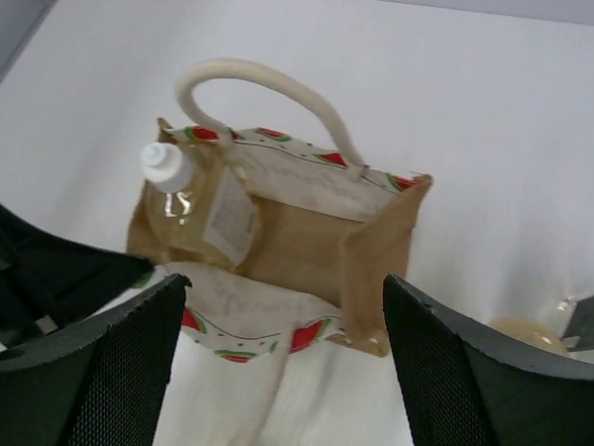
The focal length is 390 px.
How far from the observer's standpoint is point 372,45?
0.501m

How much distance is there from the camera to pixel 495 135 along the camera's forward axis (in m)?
0.429

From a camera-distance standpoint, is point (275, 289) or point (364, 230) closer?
point (364, 230)

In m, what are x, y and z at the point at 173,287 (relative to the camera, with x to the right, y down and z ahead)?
(-0.043, 0.023, 0.136)

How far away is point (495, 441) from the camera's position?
0.234ft

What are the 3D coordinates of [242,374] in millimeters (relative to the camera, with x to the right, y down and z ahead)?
(-54, 150, 380)

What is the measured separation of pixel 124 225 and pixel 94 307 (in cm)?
21.9

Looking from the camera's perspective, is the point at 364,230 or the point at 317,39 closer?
the point at 364,230

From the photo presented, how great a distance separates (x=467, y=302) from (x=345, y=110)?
0.258 metres

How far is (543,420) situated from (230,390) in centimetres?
36.0

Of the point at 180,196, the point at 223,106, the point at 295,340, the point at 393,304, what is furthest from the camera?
the point at 223,106

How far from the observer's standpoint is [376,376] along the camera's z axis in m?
0.361

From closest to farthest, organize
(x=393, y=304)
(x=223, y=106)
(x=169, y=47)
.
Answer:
(x=393, y=304) < (x=223, y=106) < (x=169, y=47)

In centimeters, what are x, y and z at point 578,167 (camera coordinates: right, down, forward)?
(29.1, -5.8, 40.1)

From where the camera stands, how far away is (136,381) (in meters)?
0.102

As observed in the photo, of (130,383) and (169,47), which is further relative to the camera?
(169,47)

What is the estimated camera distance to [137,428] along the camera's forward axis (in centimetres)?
10.4

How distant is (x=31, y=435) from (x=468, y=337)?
0.088 metres

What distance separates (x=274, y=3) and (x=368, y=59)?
176 mm

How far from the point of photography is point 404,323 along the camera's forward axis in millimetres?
127

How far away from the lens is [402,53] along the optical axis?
1.605ft

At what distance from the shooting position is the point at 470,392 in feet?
0.266

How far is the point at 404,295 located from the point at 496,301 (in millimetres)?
290
